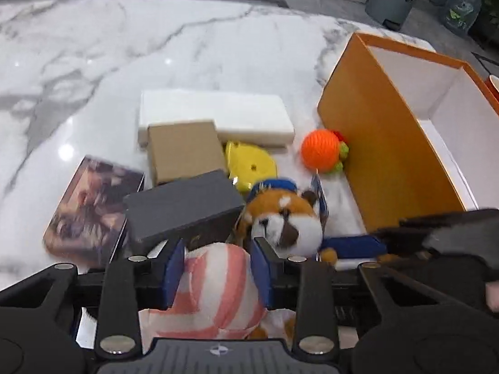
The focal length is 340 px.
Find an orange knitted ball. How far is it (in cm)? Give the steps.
Position in the image: (321, 145)
Opposite edges: (320, 129), (320, 172)
Apparent size = 172 - 129 = 43 px
Physical size: about 4.2 cm
Depth = focal length * physical size / apparent size = 340 * 4.2 / 43 = 33.2 cm
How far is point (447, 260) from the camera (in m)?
0.13
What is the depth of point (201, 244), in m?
0.22
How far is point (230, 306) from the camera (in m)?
0.12
